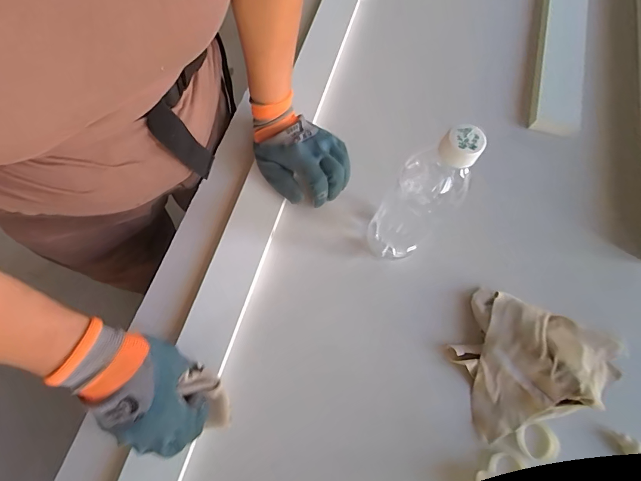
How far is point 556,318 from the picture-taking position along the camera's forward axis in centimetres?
46.9

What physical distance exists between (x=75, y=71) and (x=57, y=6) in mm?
33

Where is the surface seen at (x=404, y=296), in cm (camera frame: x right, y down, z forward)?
(10.4, 7.2, 48.0)

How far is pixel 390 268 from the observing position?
0.490 meters

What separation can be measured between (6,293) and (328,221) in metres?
0.368

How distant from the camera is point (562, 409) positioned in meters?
0.423

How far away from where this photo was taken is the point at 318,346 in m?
0.478

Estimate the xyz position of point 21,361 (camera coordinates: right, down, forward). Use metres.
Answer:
(-0.246, 0.100, 0.271)

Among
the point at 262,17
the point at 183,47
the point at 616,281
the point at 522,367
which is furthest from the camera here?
the point at 616,281

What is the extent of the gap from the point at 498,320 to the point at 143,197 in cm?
44.8

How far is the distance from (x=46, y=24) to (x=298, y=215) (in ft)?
1.222

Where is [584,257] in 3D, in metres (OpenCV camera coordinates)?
(0.358, 0.024, 0.548)

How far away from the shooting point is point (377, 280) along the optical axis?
0.485 m

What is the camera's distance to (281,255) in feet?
1.666

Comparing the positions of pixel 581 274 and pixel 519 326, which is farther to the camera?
pixel 581 274

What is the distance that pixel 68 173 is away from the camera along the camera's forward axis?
13.11 inches

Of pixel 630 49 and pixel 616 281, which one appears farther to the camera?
pixel 630 49

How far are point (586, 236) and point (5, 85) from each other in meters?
0.656

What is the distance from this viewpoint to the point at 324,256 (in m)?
0.501

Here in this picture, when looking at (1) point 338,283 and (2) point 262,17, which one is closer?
(2) point 262,17

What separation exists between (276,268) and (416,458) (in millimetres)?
274

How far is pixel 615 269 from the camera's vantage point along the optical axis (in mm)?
531

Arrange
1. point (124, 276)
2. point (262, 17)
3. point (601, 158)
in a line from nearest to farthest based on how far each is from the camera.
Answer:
1. point (262, 17)
2. point (124, 276)
3. point (601, 158)
